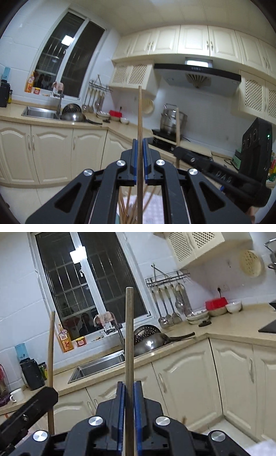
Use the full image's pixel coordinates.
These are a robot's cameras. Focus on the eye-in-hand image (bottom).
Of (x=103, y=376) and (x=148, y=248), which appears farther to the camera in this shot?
(x=148, y=248)

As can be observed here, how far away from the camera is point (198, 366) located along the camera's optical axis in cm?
116.1

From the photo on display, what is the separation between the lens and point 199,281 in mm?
1701

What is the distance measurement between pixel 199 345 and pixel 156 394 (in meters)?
0.42

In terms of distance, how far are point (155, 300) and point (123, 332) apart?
434 mm

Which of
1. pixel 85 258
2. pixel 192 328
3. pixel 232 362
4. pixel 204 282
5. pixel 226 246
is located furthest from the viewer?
pixel 204 282

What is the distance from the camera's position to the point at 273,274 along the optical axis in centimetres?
92.6

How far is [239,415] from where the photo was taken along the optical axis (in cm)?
104.9

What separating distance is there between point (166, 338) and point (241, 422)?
2.727ft

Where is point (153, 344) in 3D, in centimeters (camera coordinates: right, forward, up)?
(10.6, 123.1, -0.1)

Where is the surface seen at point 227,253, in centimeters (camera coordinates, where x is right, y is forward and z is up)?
(79.2, 126.2, 78.1)

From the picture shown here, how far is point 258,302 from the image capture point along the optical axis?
1.19 meters

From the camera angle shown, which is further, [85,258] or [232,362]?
[85,258]

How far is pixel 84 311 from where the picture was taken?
1622 millimetres

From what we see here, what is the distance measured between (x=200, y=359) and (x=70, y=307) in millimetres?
1236

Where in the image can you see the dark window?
[87,273]

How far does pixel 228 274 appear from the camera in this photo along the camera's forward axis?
1.40m

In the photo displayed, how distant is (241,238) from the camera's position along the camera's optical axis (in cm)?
92.9
